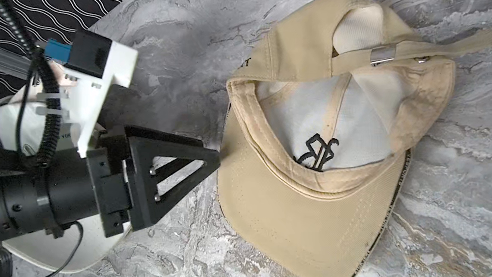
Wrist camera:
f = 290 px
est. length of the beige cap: 26 cm
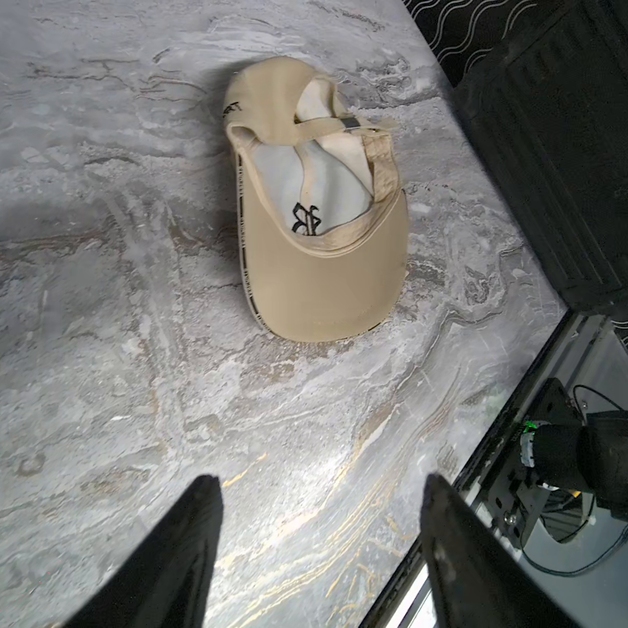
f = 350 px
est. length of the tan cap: 26 cm
